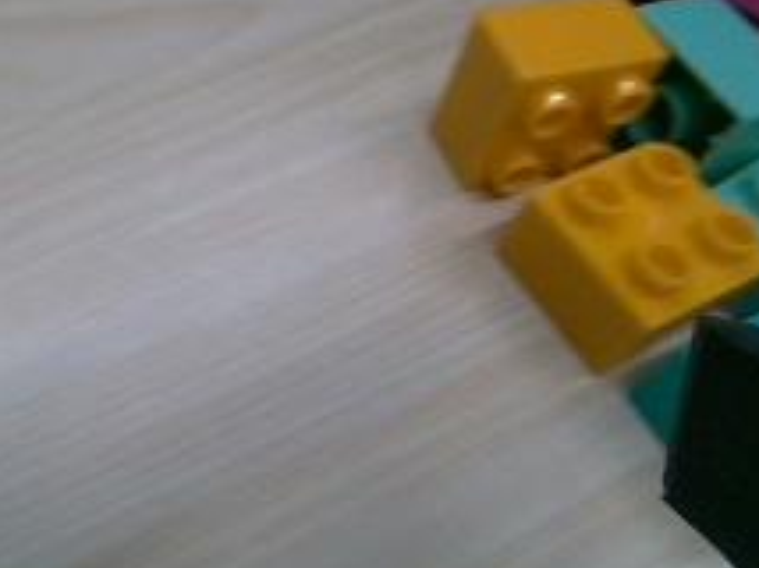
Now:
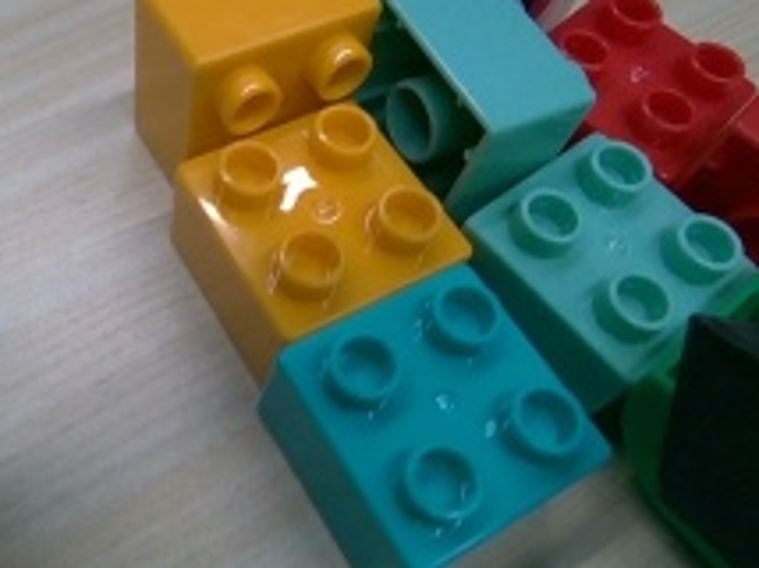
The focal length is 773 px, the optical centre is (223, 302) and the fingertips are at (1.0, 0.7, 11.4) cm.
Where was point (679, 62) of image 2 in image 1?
out of view
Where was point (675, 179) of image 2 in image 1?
out of view
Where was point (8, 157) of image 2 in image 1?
[316, 136]
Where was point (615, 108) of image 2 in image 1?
out of view
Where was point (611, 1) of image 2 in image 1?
out of view
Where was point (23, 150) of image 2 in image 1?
[326, 131]
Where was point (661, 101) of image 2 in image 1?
out of view
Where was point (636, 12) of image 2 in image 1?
out of view
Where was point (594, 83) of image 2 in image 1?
out of view
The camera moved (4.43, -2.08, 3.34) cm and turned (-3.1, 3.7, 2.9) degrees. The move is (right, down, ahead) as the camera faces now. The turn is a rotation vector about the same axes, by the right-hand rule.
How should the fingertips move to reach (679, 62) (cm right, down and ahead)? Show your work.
Match in image 1: out of view, so can't triangulate
Estimated depth ≈ 12.9 cm
Right of the camera = (x − centre x) × depth / focal length = (679 − 223) × 12.9 / 773 = 7.6 cm
Down from the camera = (y − centre y) × depth / focal length = (62 − 302) × 12.9 / 773 = -4.0 cm
From the fingertips = (right, down, depth) − fingertips = (7.6, -4.0, 12.9) − (1.0, 0.7, 11.4) = (6.6, -4.7, 1.5) cm
Between the fingers? no
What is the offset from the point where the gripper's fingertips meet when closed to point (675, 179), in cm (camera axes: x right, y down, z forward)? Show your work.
Match in image 1: out of view, so can't triangulate
Estimated depth ≈ 11.9 cm
Right of the camera = (x − centre x) × depth / focal length = (675 − 223) × 11.9 / 773 = 7.0 cm
Down from the camera = (y − centre y) × depth / focal length = (179 − 302) × 11.9 / 773 = -1.9 cm
From the fingertips = (right, down, depth) − fingertips = (7.0, -1.9, 11.9) − (1.0, 0.7, 11.4) = (6.0, -2.6, 0.5) cm
Between the fingers? no
